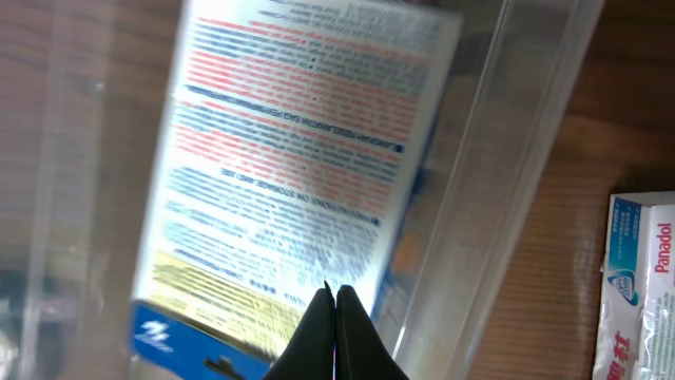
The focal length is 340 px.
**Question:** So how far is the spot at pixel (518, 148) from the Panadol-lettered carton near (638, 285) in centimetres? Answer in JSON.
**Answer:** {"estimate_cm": 8.3}

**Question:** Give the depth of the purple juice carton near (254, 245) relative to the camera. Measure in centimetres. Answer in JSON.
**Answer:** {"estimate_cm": null}

